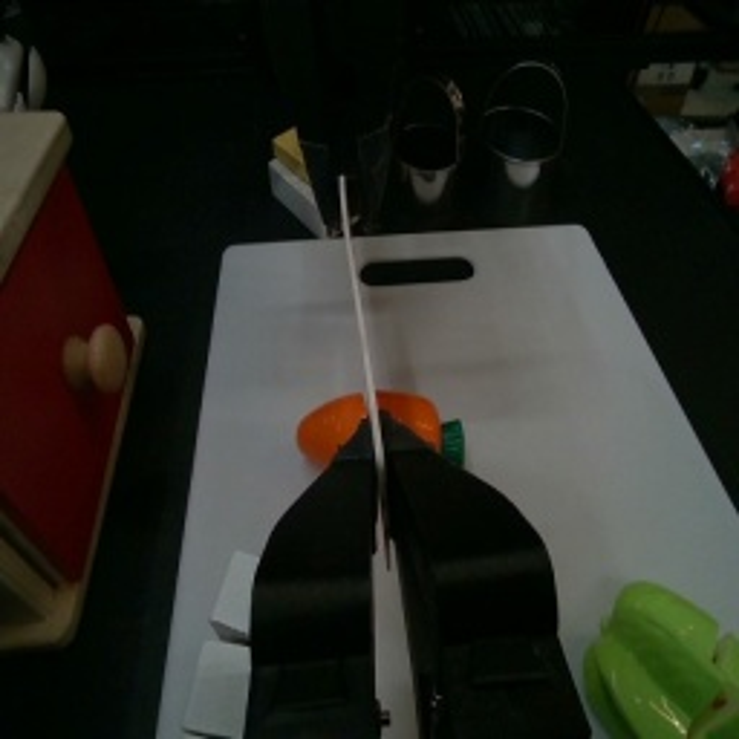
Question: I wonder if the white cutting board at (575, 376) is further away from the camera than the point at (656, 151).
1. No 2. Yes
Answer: 1

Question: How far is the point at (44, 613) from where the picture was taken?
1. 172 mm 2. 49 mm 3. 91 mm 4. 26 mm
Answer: 1

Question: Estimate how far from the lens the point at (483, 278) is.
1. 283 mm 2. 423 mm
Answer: 1

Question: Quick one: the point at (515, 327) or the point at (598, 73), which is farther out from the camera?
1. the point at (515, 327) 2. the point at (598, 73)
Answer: 2

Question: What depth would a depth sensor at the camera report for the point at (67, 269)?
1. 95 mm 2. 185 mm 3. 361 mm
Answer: 2

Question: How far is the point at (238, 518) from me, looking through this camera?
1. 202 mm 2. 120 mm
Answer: 1

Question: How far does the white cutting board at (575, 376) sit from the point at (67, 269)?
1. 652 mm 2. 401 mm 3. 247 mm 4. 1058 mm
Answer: 3

